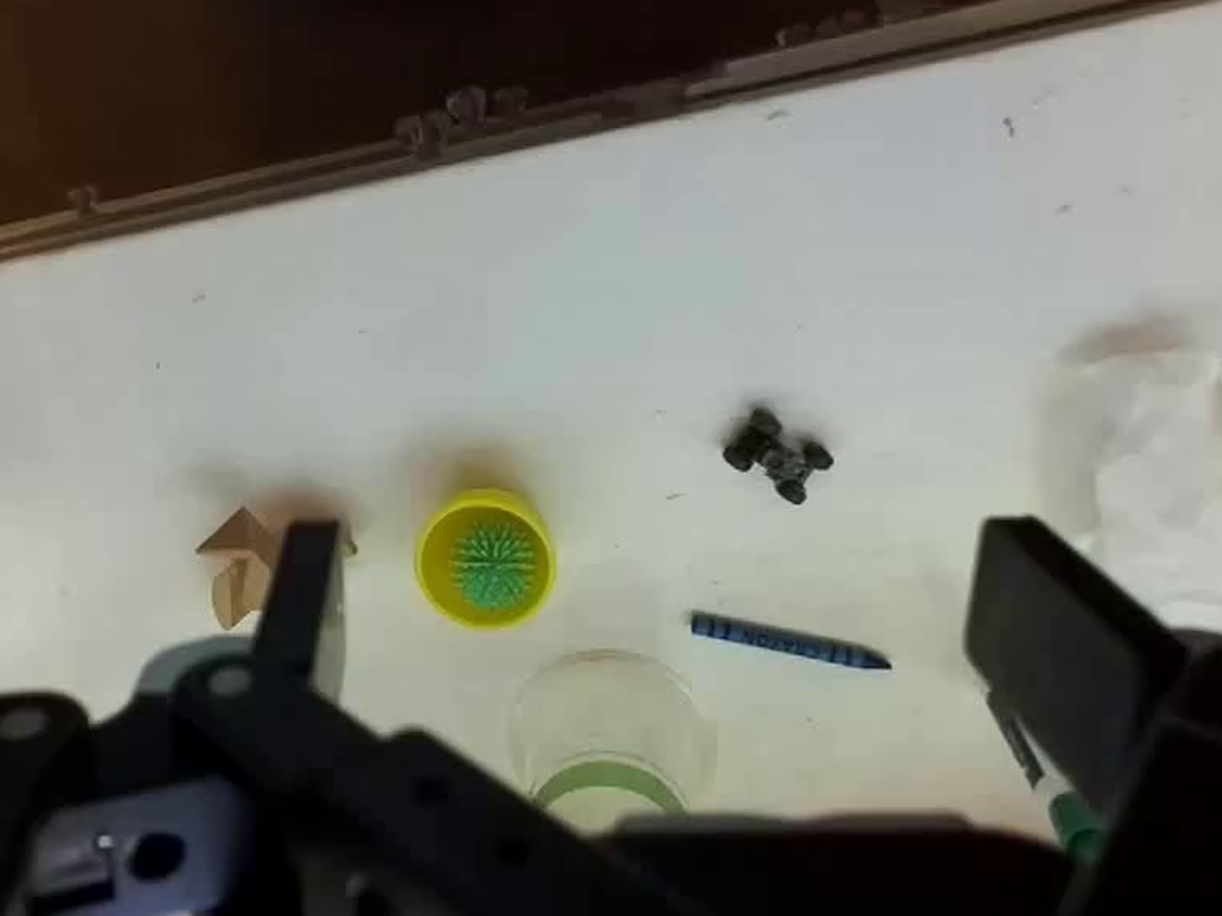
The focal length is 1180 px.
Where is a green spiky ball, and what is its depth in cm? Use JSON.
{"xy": [495, 551], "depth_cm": 48.3}
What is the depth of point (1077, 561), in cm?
14.0
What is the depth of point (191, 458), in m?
0.53
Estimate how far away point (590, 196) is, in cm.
45.9
